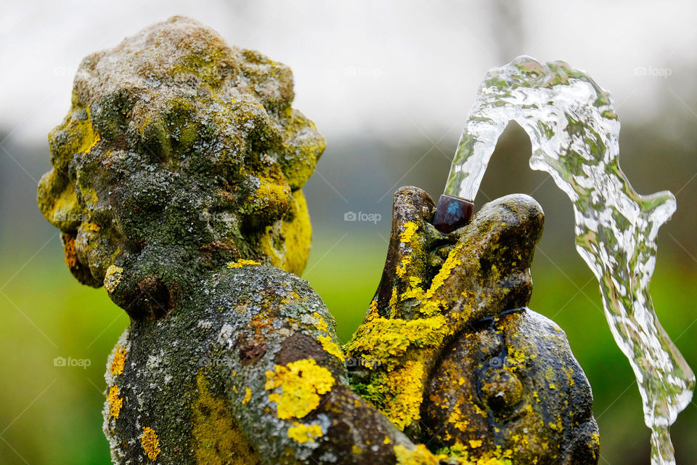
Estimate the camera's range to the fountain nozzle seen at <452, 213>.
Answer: 32.2 cm
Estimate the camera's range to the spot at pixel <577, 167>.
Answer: 33.2 cm
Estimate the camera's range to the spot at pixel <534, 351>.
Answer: 28.9 cm
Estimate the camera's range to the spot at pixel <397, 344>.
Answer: 28.6 cm
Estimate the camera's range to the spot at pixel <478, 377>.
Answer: 28.3 cm
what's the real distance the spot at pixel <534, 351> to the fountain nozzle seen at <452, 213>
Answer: 6.7 cm
